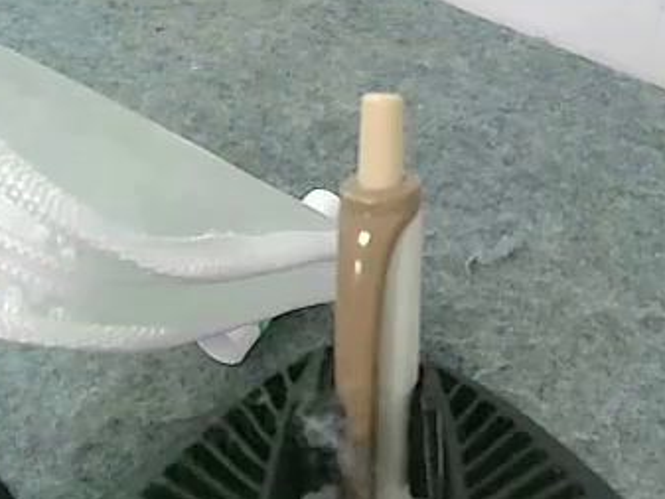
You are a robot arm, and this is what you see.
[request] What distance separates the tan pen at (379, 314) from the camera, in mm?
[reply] 115 millimetres.
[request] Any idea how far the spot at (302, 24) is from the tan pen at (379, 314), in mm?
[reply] 364 millimetres.
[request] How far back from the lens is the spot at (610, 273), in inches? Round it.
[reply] 14 inches.
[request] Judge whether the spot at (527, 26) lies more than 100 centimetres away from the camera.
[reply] No.
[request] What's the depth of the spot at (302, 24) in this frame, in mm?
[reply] 457 millimetres.
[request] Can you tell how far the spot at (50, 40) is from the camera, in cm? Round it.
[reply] 44 centimetres.
